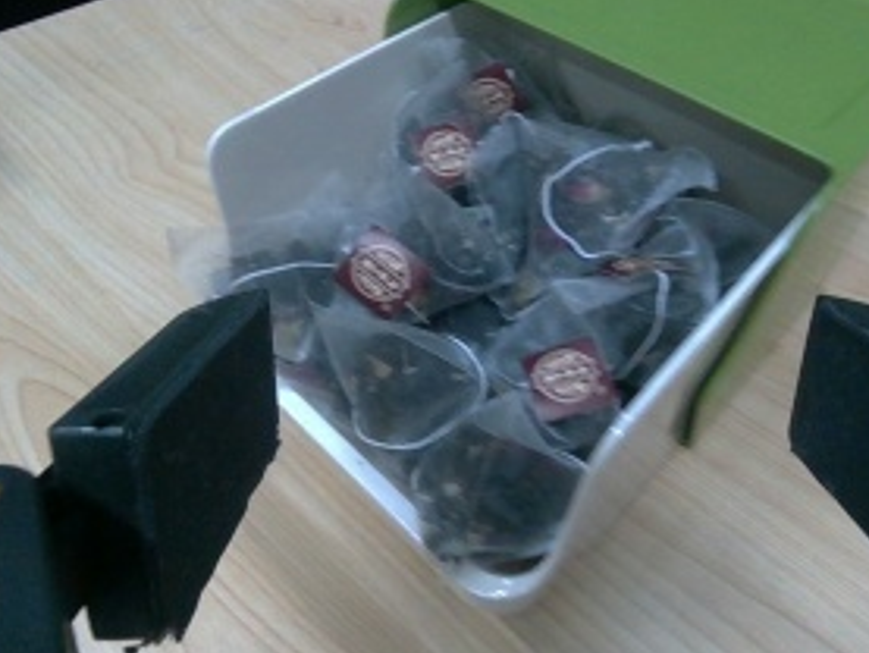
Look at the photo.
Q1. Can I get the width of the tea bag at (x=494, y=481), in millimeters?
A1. 37 mm.

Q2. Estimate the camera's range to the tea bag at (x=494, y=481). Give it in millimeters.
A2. 164 mm.

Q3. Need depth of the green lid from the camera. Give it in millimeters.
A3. 206 mm.

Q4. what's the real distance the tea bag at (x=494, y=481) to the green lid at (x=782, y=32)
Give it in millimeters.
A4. 159 mm.

